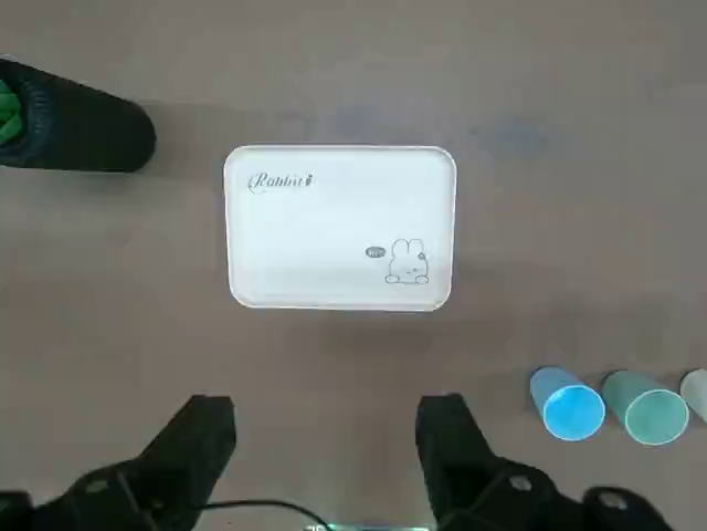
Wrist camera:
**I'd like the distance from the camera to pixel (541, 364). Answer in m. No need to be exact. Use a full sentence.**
From where the picture was taken, pixel (541, 364) is about 0.61 m away.

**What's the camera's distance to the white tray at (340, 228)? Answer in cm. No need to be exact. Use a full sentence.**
The distance from the camera to the white tray at (340, 228) is 58 cm.

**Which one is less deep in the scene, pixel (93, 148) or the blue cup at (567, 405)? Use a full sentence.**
Looking at pixel (93, 148) and the blue cup at (567, 405), what sits nearer the lens is pixel (93, 148).

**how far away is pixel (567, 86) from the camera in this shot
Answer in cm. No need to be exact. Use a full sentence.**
Relative to the camera, pixel (567, 86) sits at a depth of 54 cm.

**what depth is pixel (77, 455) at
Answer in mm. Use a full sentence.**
Pixel (77, 455) has a depth from the camera of 675 mm.

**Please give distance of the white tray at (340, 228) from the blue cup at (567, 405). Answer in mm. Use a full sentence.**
Measured in 3D, the distance from the white tray at (340, 228) to the blue cup at (567, 405) is 390 mm.

